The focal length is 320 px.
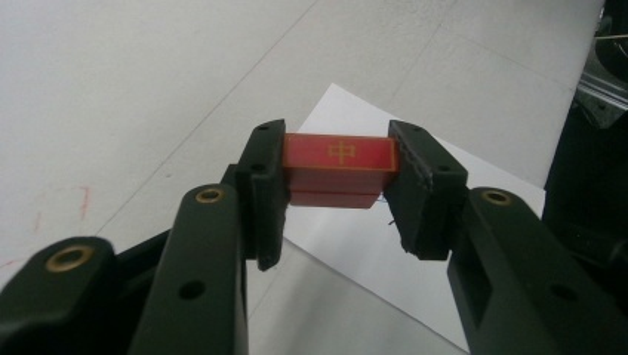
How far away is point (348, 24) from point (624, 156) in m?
0.237

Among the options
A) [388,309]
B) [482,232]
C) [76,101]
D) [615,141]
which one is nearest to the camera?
[482,232]

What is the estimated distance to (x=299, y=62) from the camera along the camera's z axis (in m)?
0.225

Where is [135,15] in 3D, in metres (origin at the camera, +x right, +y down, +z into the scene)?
(-0.132, -0.121, 0.236)

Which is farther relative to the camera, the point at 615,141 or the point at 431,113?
the point at 615,141

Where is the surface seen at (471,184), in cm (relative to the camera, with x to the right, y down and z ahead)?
(9.5, 0.4, 19.3)

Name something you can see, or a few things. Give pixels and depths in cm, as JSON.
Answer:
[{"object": "red stamp block", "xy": [336, 169], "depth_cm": 10.0}]

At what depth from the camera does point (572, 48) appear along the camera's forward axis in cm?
24.9

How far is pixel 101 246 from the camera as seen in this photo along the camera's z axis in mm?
62

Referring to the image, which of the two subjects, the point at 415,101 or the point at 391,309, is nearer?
the point at 391,309

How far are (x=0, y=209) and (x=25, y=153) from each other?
35mm

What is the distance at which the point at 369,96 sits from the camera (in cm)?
21.6

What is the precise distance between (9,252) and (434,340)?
0.718 ft

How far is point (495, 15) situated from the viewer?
25.8 cm

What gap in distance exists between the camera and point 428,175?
82 millimetres

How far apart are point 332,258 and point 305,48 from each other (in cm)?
15.0

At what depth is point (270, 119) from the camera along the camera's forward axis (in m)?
0.205

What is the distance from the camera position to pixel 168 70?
8.55 inches
